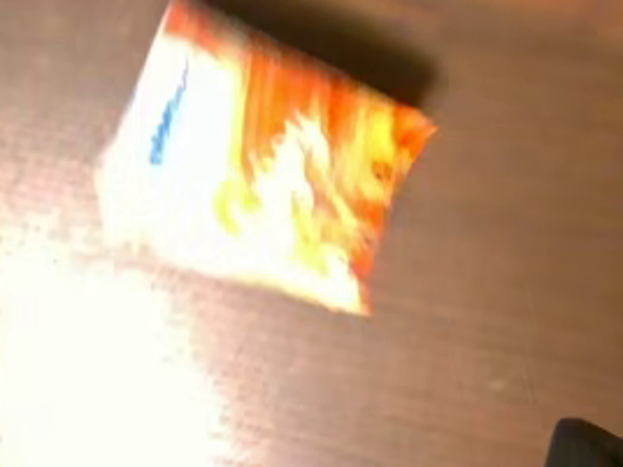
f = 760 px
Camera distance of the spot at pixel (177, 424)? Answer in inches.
It's 9.8 inches away.
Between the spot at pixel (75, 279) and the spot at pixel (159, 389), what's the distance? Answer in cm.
About 4.6 centimeters apart.
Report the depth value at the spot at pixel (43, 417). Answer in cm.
The depth is 24.7 centimeters.
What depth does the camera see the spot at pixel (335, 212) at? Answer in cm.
Approximately 19.9 centimeters.
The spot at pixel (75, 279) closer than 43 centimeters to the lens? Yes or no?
yes
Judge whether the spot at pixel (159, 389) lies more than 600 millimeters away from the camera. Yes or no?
no
